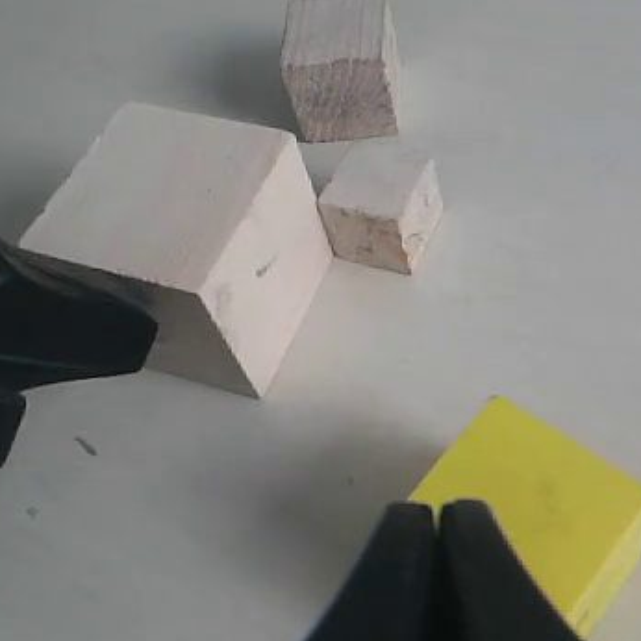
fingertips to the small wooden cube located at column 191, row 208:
9.8 inches.
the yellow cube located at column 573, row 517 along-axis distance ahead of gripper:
5.3 inches.
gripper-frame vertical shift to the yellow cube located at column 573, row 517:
Down: 3.1 inches.
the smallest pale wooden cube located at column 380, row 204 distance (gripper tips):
10.8 inches.
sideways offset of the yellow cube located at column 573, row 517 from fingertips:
Right: 1.8 inches.
